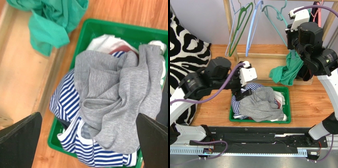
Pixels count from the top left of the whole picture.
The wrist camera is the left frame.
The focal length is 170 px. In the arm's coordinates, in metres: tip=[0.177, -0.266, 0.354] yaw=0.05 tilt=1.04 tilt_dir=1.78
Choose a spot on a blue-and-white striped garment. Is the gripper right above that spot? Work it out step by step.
Blue-and-white striped garment: at (65, 102)
Going straight down, the gripper lands at: (112, 119)
Error right in the image ~ -0.107 m
Error up in the image ~ 0.036 m
Image right, in the arm's axes = (cos(yaw), sin(yaw)) = (cos(0.05), sin(0.05)) = (0.999, 0.050)
Image up, in the arm's axes = (-sin(yaw), cos(yaw)) = (-0.050, 0.999)
Move = error right * image right + error up * image up = -0.107 * (0.999, 0.050) + 0.036 * (-0.050, 0.999) = (-0.109, 0.031) m
Goal = tip + move = (0.177, -0.266) + (-0.109, 0.031) = (0.068, -0.235) m
Distance to move = sqrt((-0.109)**2 + 0.031**2) = 0.113 m
Lined up (within 0.02 m)? 0.113 >= 0.02, so no
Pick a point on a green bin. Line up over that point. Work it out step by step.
Green bin: at (124, 33)
Going straight down, the gripper lands at: (112, 119)
Error right in the image ~ 0.017 m
Error up in the image ~ 0.238 m
Image right, in the arm's axes = (cos(yaw), sin(yaw)) = (cos(0.05), sin(0.05)) = (0.999, 0.050)
Image up, in the arm's axes = (-sin(yaw), cos(yaw)) = (-0.050, 0.999)
Move = error right * image right + error up * image up = 0.017 * (0.999, 0.050) + 0.238 * (-0.050, 0.999) = (0.005, 0.239) m
Goal = tip + move = (0.177, -0.266) + (0.005, 0.239) = (0.182, -0.027) m
Distance to move = sqrt(0.005**2 + 0.239**2) = 0.239 m
Lined up before the move (within 0.02 m)? 0.239 >= 0.02, so no
